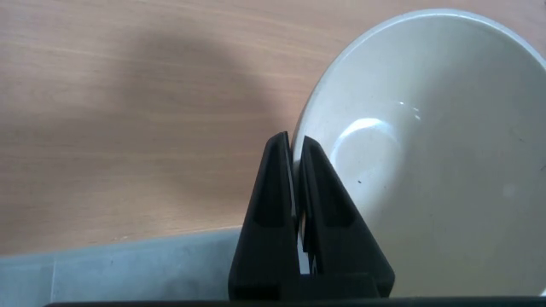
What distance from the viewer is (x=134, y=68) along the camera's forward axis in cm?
21.3
